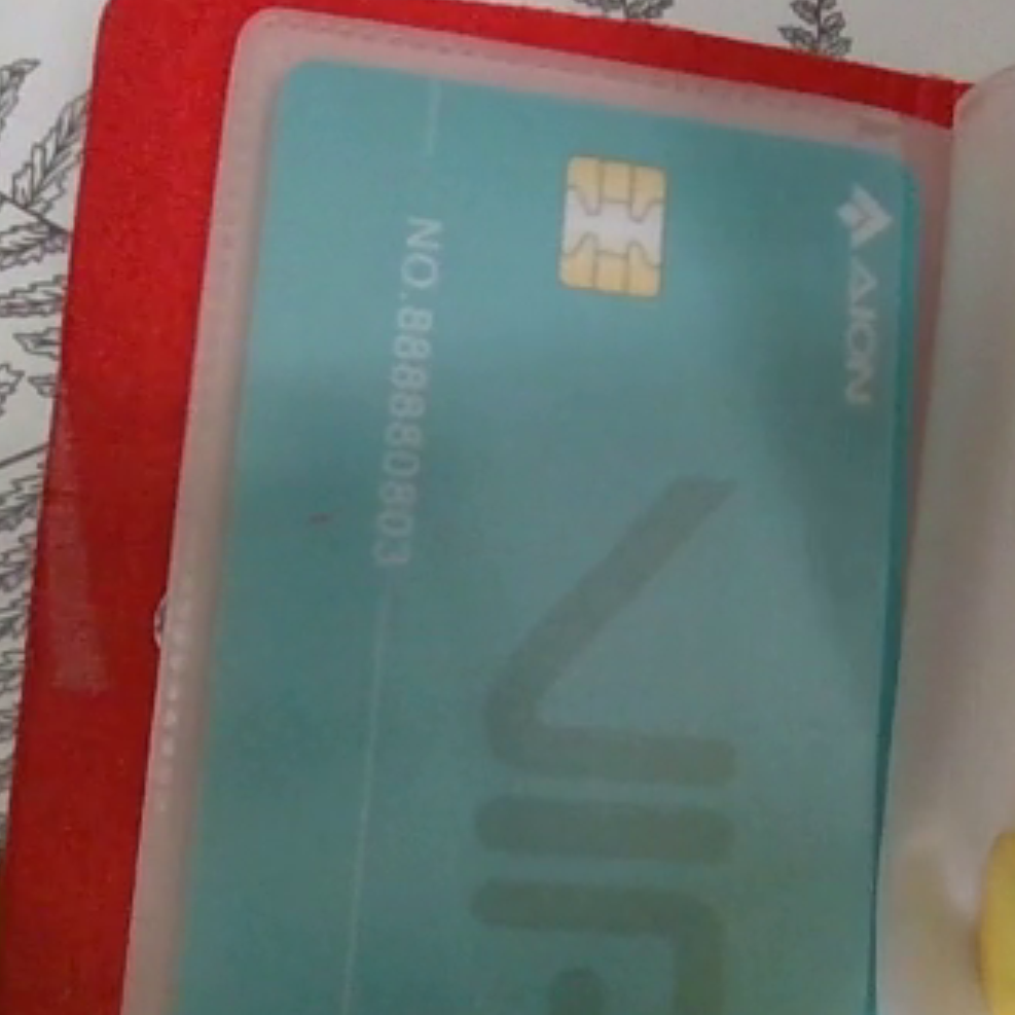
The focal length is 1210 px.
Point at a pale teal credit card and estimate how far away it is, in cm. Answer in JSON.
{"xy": [529, 886], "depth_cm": 9.1}
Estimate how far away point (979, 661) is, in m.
0.10
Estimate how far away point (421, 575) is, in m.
0.09
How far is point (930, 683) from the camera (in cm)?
9.6
